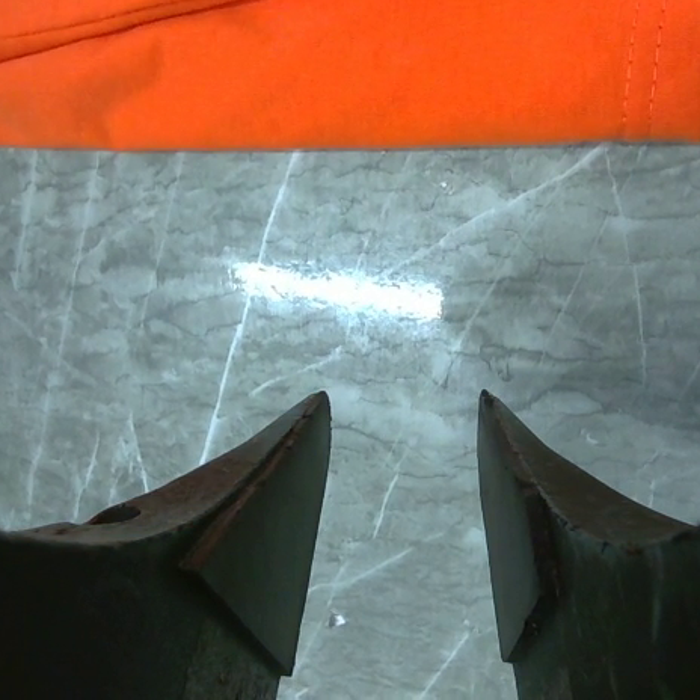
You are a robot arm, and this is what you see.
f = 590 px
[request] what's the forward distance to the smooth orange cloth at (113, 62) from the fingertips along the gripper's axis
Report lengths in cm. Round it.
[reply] 11 cm
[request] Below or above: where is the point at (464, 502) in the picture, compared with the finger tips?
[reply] below
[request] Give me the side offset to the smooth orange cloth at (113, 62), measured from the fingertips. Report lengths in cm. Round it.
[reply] left: 10 cm
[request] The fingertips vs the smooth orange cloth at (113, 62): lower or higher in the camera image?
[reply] lower
